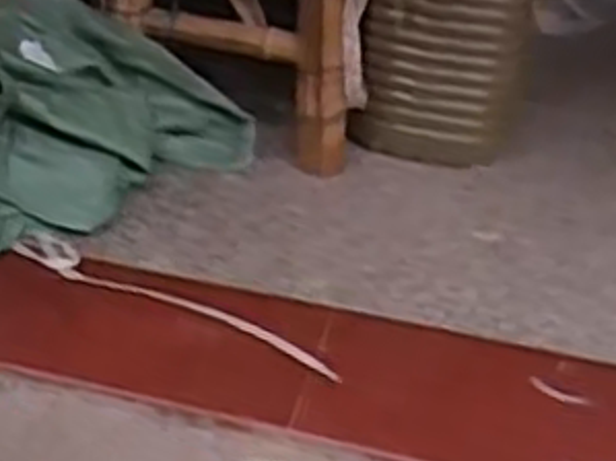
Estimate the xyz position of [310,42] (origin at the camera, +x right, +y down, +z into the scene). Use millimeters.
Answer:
(0, -211, 1408)

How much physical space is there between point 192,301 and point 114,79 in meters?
0.40

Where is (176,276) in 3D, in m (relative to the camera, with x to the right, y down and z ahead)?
(-0.132, 0.046, 1.238)

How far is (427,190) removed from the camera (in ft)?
4.99

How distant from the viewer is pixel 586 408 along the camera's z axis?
1138mm

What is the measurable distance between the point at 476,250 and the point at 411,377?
0.891 feet

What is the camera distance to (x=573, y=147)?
1.61 meters

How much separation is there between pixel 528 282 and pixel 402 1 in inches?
14.31

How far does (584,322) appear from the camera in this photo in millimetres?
1257

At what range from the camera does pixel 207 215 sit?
137.9 centimetres

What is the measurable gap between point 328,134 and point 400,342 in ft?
1.11

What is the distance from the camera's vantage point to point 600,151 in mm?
1591

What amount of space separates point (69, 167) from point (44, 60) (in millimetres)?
155

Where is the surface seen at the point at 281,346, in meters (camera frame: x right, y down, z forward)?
(-0.026, 0.107, 1.153)

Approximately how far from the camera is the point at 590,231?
4.610 feet

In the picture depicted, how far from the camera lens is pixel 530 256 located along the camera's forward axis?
1368mm

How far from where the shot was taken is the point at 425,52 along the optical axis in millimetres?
1483

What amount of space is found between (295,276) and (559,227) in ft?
1.04
